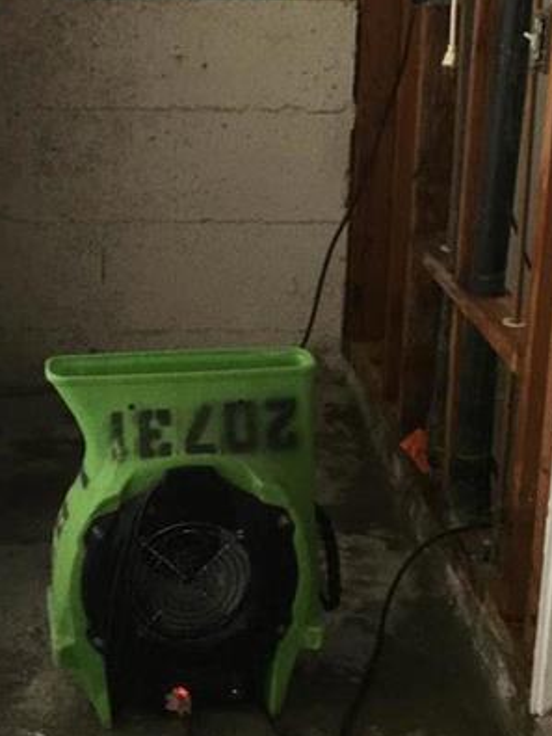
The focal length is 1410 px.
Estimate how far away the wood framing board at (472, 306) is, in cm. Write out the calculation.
Endpoints: (425, 251), (523, 360)
Physical span ≈ 26.3 cm
Apparent span = √((523 − 425)² + (360 − 251)²) = 147 px
Depth = focal length × physical span / apparent span = 1410 × 26.3 / 147 = 252.3 cm
